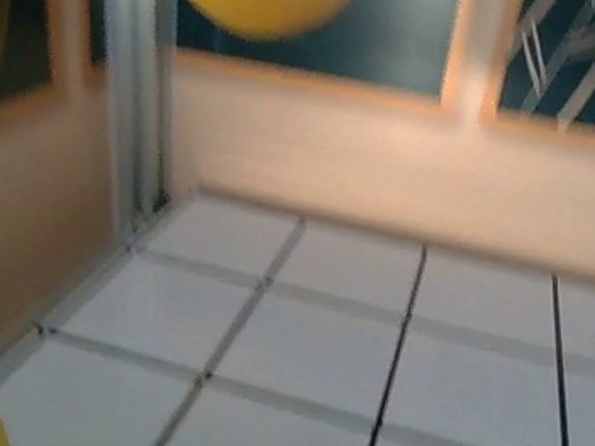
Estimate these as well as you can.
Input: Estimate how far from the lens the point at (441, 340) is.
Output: 0.43 m
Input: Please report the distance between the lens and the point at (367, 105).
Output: 0.51 m
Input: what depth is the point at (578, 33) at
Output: 0.45 m
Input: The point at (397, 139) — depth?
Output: 0.52 m
